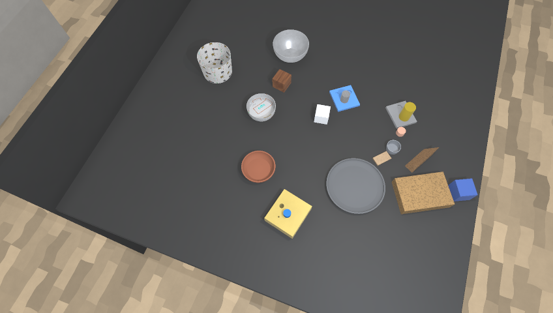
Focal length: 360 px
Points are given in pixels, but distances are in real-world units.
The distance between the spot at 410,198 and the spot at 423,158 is 13.3 cm.
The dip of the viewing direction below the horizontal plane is 66 deg.
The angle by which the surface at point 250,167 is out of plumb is 88 deg.
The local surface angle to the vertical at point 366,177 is 90 deg.
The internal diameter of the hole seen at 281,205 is 1.4 cm.
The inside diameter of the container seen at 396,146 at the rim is 4.0 cm.
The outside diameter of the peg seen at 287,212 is 2.2 cm.
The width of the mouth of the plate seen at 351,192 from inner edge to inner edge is 16.6 cm.
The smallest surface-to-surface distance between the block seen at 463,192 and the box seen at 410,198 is 1.5 cm.
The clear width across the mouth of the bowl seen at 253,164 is 9.6 cm.
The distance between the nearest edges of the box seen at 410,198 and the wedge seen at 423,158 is 2.1 cm.
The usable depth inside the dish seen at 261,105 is 3.0 cm.
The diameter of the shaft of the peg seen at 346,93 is 2.7 cm.
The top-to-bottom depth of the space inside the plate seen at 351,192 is 1.1 cm.
